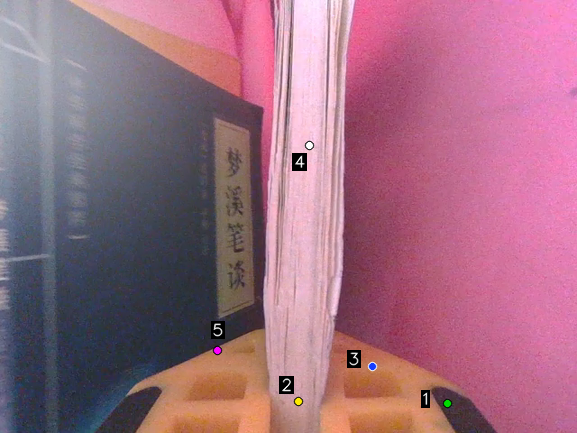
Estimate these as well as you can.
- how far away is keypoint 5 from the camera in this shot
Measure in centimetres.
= 8
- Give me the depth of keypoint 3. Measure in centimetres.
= 7
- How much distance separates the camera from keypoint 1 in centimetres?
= 6
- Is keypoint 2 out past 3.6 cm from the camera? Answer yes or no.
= Yes
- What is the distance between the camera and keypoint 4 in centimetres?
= 7
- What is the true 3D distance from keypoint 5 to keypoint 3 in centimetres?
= 3
